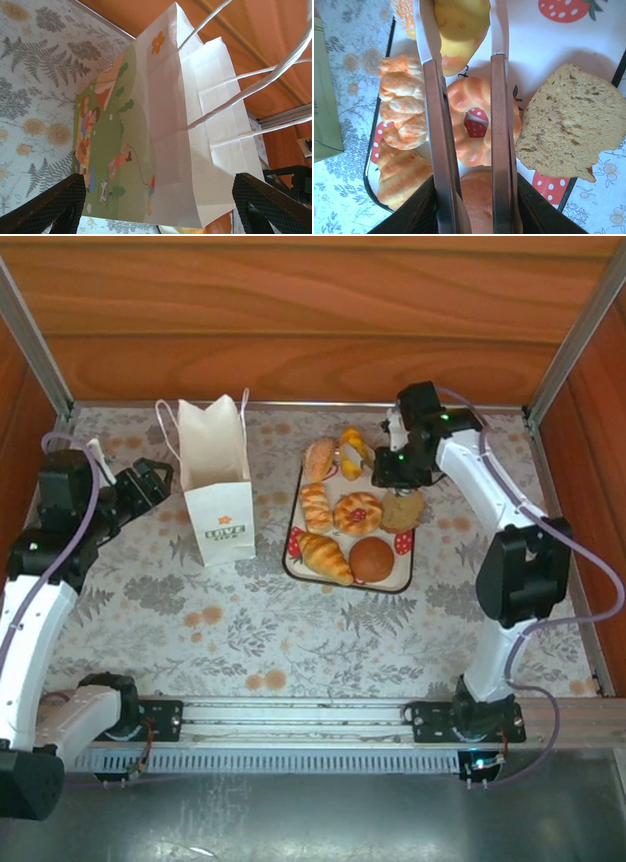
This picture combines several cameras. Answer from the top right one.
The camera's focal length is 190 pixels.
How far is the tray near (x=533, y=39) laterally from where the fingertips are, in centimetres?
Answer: It's 6.9 centimetres to the right.
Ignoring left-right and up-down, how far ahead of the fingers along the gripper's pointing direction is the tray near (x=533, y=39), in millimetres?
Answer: Roughly 160 millimetres.
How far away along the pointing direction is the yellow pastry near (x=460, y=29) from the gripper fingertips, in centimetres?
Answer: That'd be 6.6 centimetres.
